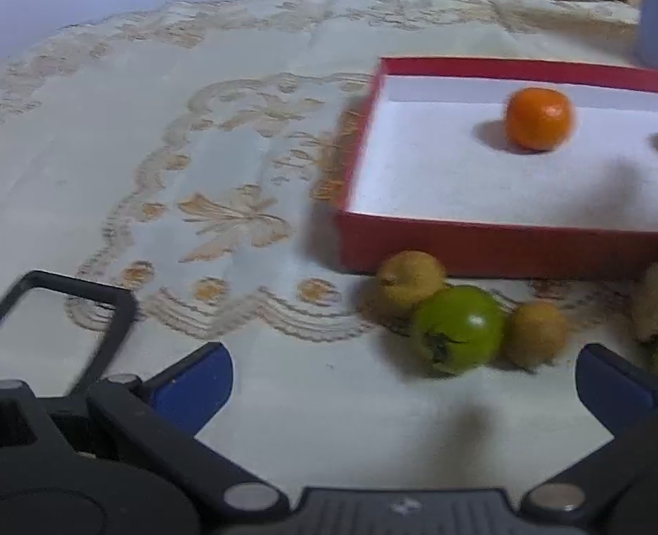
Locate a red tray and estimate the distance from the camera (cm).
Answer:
[604,247], 20.9 cm

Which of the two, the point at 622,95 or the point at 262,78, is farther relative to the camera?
the point at 262,78

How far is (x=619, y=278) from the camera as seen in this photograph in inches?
8.64

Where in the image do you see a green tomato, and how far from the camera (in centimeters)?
(457,329), 18.4 centimeters

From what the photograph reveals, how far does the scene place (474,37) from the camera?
0.470m

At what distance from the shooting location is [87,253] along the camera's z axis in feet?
0.912

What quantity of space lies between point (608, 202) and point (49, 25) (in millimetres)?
1076

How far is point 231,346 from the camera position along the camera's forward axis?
0.724 feet

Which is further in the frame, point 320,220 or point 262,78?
point 262,78

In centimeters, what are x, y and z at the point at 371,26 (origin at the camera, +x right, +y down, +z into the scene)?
(4.0, -25.4, 51.1)

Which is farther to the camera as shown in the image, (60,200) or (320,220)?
(60,200)

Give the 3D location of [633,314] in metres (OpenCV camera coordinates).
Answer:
(0.133, 0.023, 0.203)

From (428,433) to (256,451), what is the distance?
0.207 ft

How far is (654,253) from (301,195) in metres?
0.190

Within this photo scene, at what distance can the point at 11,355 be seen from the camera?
0.226m

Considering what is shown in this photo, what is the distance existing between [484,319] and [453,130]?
0.186m

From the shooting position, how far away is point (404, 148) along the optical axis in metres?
0.323

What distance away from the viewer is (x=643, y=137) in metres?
0.309

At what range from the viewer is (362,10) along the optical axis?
0.560 m
